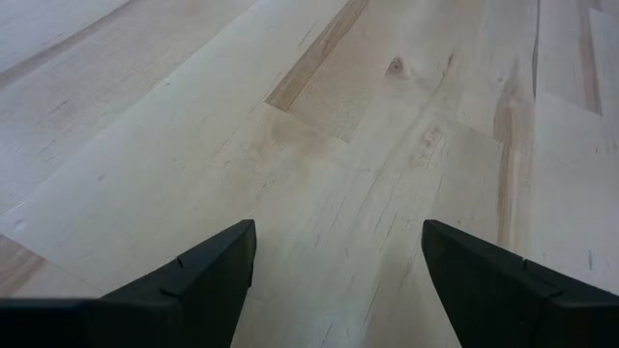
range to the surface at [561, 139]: 173 mm.
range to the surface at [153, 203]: 113 mm.
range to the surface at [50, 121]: 122 mm.
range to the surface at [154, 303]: 53 mm.
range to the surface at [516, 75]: 197 mm.
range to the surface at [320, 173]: 133 mm.
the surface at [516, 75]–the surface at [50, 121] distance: 249 mm.
